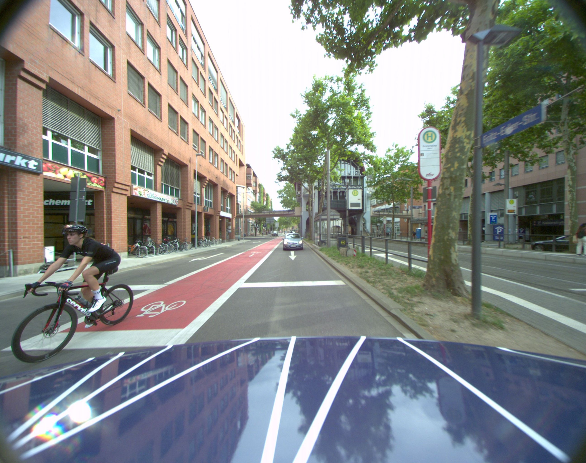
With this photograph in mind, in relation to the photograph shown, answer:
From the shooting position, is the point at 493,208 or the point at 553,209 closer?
the point at 553,209

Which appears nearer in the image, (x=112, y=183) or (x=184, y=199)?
(x=112, y=183)

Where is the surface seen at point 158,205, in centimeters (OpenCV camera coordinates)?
(-976, -202, 1477)

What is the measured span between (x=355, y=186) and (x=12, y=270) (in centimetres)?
3860

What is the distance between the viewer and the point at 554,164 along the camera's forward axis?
21.1 meters

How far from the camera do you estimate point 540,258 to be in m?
10.4

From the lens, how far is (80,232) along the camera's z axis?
12858mm

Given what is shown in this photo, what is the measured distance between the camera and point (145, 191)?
43.6 ft

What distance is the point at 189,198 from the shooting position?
18.3 meters

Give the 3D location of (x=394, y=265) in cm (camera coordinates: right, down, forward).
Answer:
(403, 128, 825)

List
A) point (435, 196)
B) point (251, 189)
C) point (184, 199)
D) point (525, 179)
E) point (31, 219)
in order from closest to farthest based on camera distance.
point (435, 196), point (31, 219), point (184, 199), point (525, 179), point (251, 189)

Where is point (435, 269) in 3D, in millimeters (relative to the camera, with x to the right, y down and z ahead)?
(2968, 747, 4329)

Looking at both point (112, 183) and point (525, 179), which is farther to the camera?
point (525, 179)

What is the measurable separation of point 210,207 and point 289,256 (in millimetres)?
15294

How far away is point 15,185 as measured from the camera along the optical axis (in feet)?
23.0

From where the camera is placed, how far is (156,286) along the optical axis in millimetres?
6698

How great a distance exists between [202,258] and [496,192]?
3666 centimetres

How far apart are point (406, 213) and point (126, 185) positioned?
159 feet

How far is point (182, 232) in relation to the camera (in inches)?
710

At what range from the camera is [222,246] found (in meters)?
22.9

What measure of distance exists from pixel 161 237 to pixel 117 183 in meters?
5.28

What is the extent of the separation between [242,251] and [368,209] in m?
32.9

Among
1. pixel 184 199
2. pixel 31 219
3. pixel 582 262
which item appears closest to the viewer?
pixel 31 219
